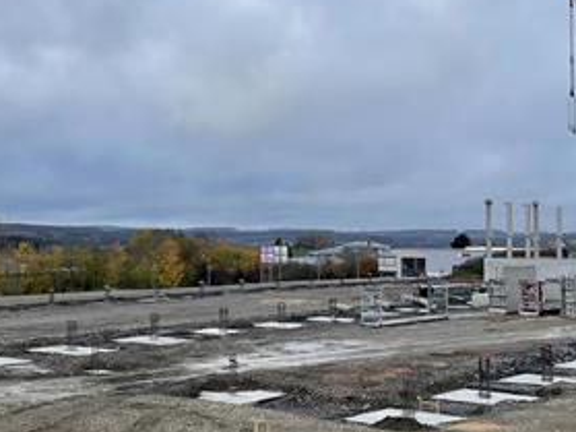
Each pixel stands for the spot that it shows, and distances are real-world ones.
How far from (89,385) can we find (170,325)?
56.6 ft

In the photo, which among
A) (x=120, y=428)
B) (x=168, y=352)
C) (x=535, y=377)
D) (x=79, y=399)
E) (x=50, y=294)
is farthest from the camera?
(x=50, y=294)

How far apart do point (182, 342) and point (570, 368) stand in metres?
13.3

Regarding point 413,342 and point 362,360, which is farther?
point 413,342

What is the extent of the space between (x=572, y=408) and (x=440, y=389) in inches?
136

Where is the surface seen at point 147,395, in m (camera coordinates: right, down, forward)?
(-2.99, 3.82, 22.05)

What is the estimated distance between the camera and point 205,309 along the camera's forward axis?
51.9 meters

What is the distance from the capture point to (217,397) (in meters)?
22.4

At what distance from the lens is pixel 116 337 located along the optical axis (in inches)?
1431

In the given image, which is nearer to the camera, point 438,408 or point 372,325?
point 438,408

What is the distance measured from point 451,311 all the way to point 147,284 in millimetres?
28035

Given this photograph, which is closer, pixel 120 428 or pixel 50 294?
pixel 120 428

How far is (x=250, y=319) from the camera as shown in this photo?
45.8 metres

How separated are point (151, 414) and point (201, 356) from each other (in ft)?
40.8

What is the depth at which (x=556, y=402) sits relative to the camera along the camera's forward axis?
22.7m

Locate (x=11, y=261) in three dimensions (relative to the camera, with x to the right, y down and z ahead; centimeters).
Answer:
(-1945, 318, 7240)

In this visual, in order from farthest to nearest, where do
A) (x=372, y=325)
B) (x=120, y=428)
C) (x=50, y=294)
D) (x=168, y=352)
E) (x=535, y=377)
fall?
(x=50, y=294)
(x=372, y=325)
(x=168, y=352)
(x=535, y=377)
(x=120, y=428)

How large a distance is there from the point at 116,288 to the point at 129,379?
152 ft

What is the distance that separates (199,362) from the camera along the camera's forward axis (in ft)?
98.0

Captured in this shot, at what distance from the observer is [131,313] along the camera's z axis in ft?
159

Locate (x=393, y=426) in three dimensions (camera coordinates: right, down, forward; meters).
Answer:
(1.96, 3.93, 19.38)

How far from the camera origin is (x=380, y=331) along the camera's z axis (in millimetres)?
42004

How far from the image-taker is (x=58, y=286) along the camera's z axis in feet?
223
